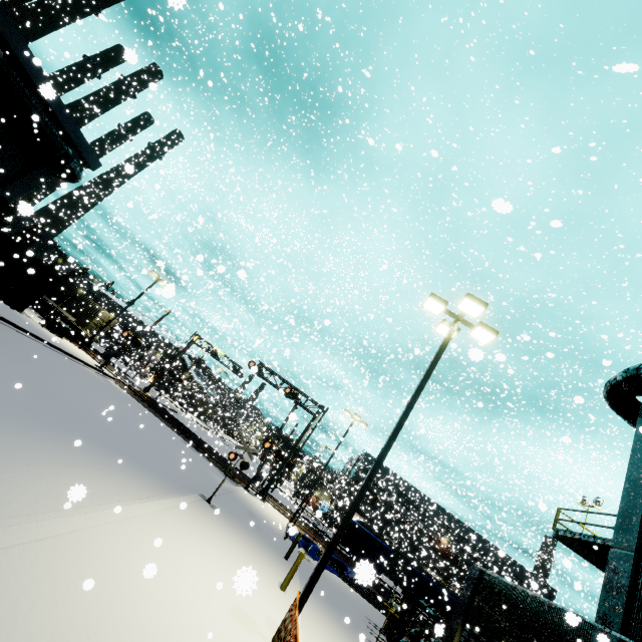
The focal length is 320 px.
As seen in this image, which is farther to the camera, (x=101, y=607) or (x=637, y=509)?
(x=637, y=509)

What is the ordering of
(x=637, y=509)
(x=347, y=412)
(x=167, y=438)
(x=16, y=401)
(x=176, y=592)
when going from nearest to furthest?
(x=176, y=592), (x=16, y=401), (x=637, y=509), (x=167, y=438), (x=347, y=412)

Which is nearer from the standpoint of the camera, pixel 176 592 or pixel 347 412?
pixel 176 592

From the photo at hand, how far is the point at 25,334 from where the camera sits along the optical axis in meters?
19.4

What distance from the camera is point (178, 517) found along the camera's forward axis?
31.6ft

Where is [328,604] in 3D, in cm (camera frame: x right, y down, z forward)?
(31, 1171, 1327)

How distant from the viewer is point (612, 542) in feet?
37.3

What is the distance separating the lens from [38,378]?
44.1 ft

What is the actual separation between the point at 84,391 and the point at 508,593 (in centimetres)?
2294

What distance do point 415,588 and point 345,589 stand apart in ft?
27.7

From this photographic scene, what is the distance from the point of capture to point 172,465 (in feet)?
53.1

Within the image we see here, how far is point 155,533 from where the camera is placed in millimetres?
7703

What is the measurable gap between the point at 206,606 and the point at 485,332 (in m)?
10.0

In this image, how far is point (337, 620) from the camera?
12.2 m

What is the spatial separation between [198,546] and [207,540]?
0.96 m

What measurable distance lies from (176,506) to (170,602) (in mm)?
5172

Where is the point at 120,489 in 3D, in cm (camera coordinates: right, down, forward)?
(-583, 489, 934)

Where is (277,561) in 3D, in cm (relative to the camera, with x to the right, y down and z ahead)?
(-176, 971, 1298)

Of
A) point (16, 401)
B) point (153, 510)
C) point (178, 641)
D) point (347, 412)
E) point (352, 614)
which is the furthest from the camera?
point (347, 412)

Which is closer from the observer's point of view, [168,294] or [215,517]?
[168,294]

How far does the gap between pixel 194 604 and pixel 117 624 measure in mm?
2181

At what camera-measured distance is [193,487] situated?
15.4 metres

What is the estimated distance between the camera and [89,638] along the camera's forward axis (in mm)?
3955
